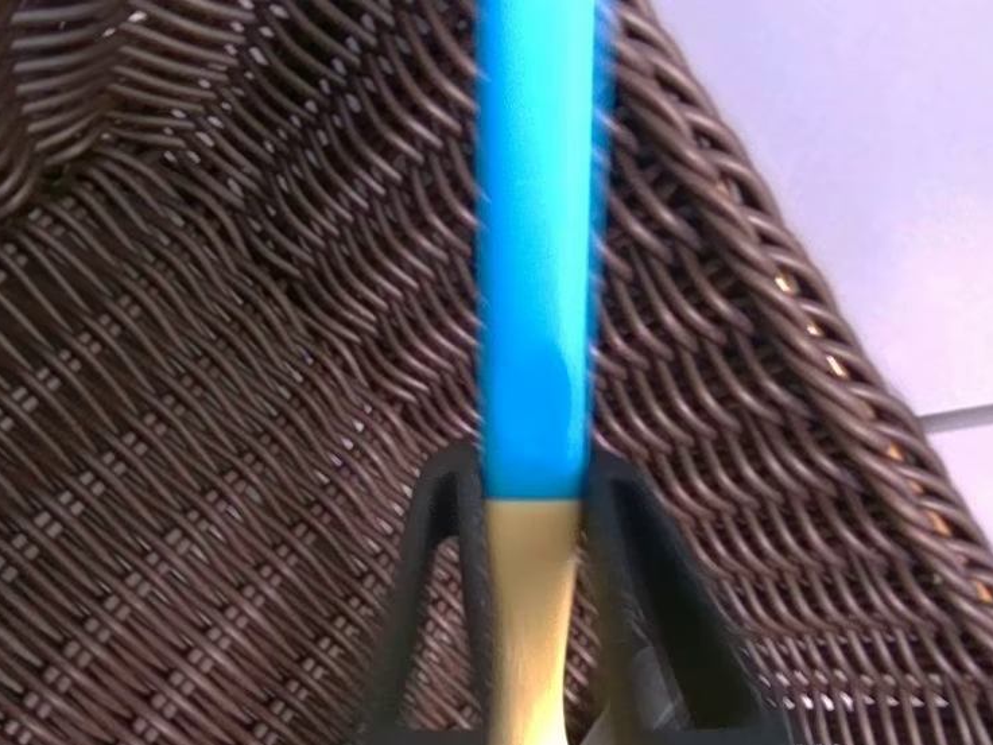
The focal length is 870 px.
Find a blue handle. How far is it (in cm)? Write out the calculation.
Position in the image: (558, 163)
Endpoints: (477, 248), (596, 250)
Apparent size = √((596 − 477)² + (250 − 248)²) = 119 px
Real size ≈ 1.6 cm
Distance = focal length × real size / apparent size = 870 × 1.6 / 119 = 11.7 cm
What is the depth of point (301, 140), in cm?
18.4
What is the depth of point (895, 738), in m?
0.218
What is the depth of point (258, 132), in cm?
18.7
